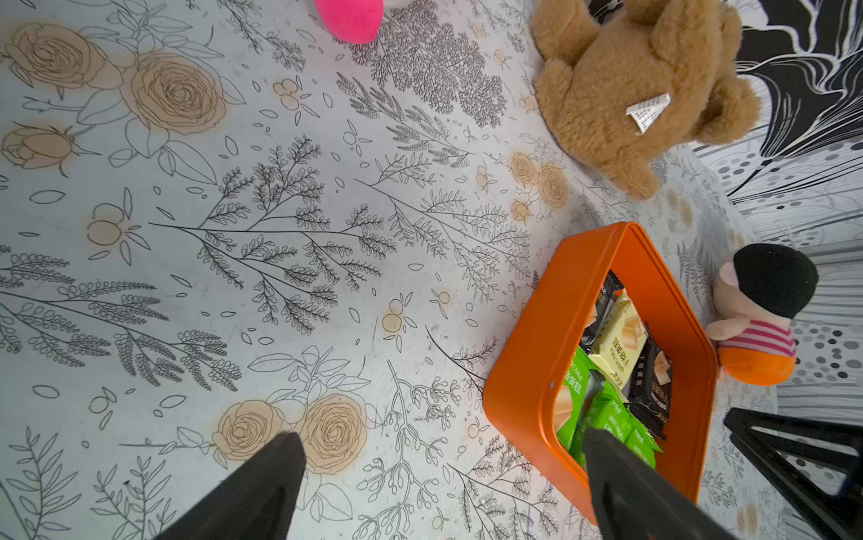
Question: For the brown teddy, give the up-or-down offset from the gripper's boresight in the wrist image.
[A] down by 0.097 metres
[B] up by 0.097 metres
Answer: B

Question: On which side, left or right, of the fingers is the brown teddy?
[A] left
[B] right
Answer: B

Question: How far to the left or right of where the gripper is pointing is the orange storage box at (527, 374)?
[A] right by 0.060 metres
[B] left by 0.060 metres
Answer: A

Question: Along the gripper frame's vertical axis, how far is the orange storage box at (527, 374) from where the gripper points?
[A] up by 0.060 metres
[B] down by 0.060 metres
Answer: B

